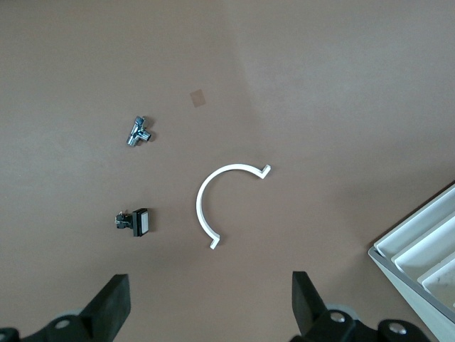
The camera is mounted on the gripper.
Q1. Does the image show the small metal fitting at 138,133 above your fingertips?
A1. Yes.

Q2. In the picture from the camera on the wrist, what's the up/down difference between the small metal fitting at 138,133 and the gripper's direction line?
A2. From the hand camera's perspective, the small metal fitting at 138,133 is offset from the gripper centerline by 10.8 cm up.

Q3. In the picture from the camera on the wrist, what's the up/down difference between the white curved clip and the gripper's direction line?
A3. From the hand camera's perspective, the white curved clip is offset from the gripper centerline by 3.0 cm up.

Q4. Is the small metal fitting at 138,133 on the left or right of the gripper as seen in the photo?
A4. In this image, the small metal fitting at 138,133 sits on the gripper's left.

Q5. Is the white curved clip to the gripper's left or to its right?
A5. Measured against the claw, the white curved clip lies right.

